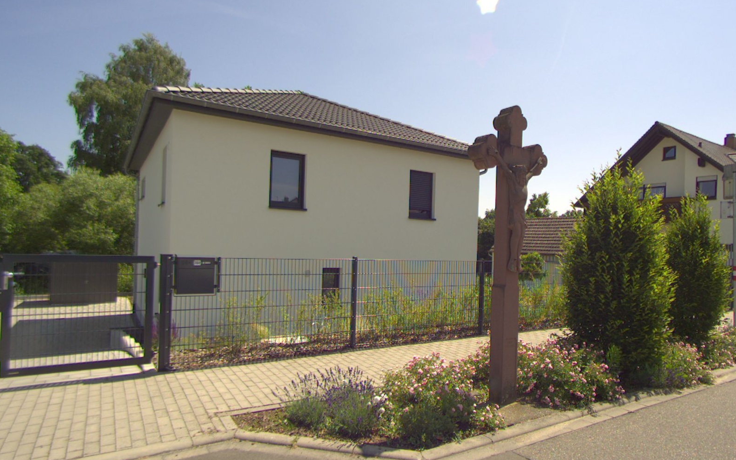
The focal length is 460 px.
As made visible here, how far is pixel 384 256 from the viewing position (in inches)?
512

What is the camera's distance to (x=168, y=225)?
10.3m

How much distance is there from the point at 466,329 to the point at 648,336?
3.21 metres

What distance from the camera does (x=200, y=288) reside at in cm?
555

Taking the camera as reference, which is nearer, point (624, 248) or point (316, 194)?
point (624, 248)

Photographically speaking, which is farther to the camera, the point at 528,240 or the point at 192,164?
the point at 528,240

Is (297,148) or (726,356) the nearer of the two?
(726,356)

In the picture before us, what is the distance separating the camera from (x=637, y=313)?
17.8 feet

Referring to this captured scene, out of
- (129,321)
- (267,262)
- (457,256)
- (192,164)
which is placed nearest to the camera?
(192,164)

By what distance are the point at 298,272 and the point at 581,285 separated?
24.6 feet

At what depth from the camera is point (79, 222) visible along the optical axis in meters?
29.1

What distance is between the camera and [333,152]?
40.1ft

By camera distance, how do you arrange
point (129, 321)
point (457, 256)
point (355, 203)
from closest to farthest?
point (355, 203) < point (457, 256) < point (129, 321)

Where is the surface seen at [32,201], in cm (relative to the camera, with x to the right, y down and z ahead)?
(-2069, -166, 2994)

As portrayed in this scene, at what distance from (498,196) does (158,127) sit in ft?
33.5

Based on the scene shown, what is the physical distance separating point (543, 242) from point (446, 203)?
808 inches

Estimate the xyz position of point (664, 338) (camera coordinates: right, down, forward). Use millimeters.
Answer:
(4573, 1599, 6680)

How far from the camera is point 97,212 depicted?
29347 mm

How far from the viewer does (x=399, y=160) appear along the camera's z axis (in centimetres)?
1328

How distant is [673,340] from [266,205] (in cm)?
893

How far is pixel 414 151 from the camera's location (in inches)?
532

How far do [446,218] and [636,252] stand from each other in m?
8.63

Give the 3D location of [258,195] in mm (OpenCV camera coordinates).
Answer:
(-2628, -797, 11268)
